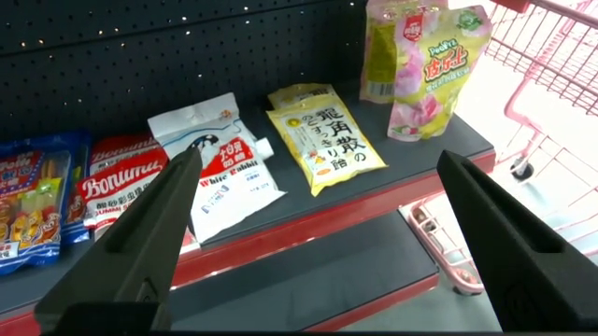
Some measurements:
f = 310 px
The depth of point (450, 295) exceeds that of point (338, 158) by 13.7 inches.
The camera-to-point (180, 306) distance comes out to 28.0 inches.
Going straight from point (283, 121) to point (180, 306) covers 19.9 inches.
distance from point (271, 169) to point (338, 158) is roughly 4.2 inches
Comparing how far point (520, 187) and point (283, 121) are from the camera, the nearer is point (283, 121).
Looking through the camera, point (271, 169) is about 18.9 inches away.
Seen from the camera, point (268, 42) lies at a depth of 21.1 inches.
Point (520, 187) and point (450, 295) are 20.1 inches apart.
